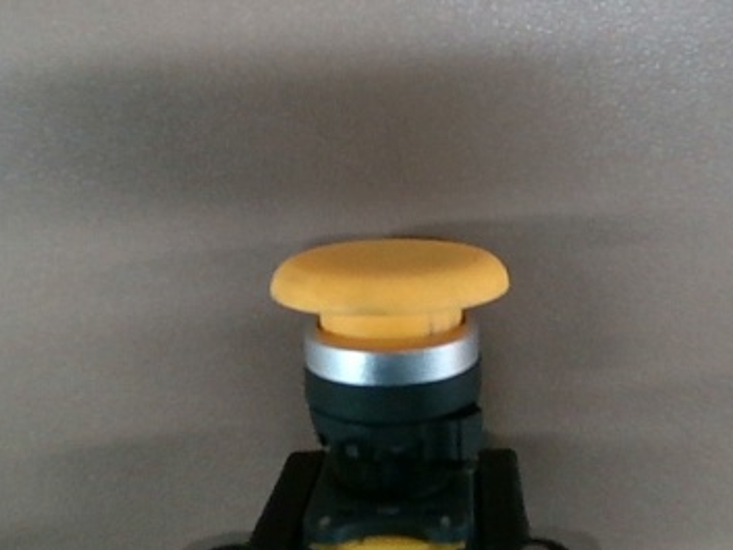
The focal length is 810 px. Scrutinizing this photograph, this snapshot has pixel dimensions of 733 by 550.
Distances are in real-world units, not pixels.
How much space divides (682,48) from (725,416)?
72 millimetres

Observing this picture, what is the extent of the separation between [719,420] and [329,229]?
0.281ft

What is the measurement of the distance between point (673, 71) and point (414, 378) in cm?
7.3

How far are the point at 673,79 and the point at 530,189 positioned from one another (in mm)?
33

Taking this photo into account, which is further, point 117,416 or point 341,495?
point 117,416

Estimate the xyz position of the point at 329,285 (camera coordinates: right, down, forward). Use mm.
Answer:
(-6, 1, 130)

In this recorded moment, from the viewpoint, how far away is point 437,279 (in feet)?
0.423

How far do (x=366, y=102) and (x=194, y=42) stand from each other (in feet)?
0.110

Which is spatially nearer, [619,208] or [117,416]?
[619,208]

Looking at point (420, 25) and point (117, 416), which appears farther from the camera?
point (117, 416)

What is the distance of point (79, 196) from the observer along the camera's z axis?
6.27 inches

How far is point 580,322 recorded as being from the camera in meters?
0.154

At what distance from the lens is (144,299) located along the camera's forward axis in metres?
0.163

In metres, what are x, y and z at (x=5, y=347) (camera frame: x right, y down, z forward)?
(-0.071, 0.014, 0.169)

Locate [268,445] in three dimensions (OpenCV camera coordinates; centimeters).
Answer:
(-1.9, 3.4, 16.8)

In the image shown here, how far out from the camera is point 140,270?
0.162 meters

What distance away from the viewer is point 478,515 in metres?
0.139

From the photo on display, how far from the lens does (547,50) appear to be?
0.142 m

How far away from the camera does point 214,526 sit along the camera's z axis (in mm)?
174

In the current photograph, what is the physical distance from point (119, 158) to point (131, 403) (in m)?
0.049

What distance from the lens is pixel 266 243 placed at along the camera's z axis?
15.7 cm
